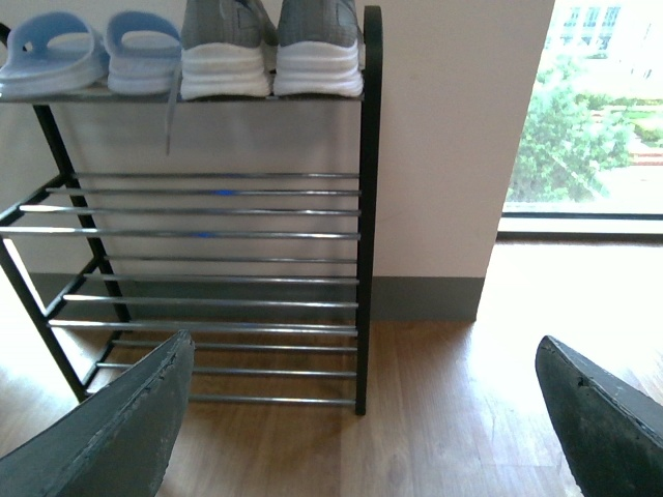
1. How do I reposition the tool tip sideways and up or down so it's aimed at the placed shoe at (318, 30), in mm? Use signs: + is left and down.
+21, -59
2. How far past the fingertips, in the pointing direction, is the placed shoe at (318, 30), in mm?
343
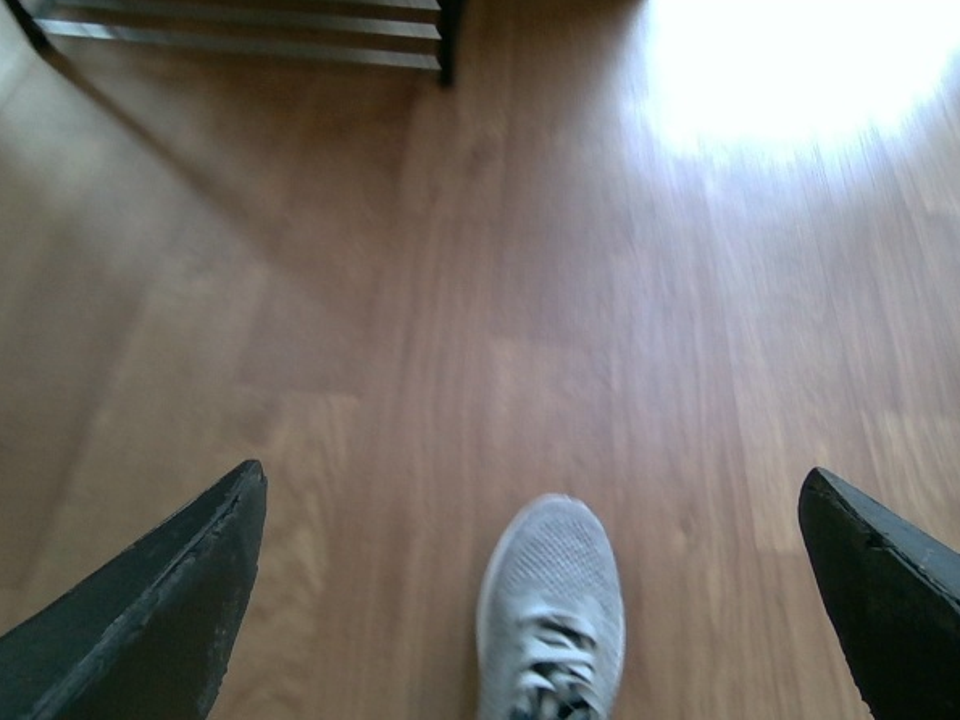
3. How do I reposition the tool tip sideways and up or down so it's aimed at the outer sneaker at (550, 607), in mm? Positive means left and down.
-42, +332
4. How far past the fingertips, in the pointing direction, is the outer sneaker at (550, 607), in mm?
231
